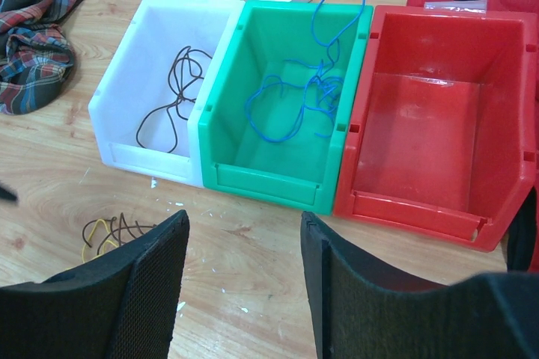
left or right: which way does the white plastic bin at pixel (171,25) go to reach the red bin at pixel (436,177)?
right

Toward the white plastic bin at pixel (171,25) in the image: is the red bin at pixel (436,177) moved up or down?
up

